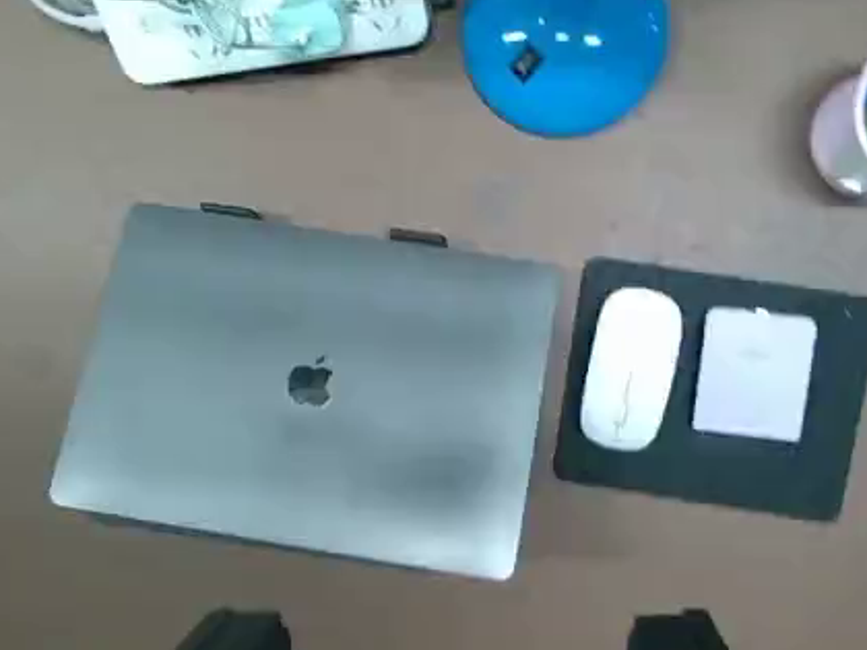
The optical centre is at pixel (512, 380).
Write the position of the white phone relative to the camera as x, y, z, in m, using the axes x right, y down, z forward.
(0.172, -0.002, 0.558)

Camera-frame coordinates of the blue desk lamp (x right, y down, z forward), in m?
(0.035, -0.235, 0.530)

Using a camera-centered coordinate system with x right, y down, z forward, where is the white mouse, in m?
(0.081, -0.009, 0.544)

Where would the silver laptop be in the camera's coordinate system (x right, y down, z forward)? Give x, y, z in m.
(-0.130, 0.006, 0.527)

